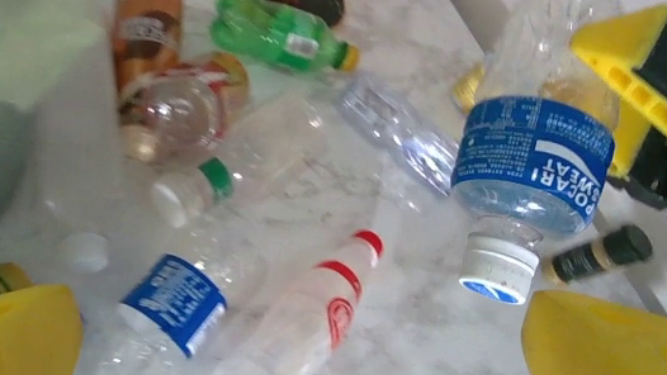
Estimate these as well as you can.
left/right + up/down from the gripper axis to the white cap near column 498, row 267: It's 85mm right and 74mm down.
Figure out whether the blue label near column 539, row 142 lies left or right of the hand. Right, no doubt.
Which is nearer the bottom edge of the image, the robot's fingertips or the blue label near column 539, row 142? The robot's fingertips are closer to the bottom edge than the blue label near column 539, row 142.
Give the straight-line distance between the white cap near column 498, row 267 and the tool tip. The white cap near column 498, row 267 is 148mm away.
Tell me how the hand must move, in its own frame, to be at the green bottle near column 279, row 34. It's 25mm left, 61mm down and 413mm forward.
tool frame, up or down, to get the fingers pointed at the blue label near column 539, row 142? Move down.
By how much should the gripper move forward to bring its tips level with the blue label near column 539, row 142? 123mm more.
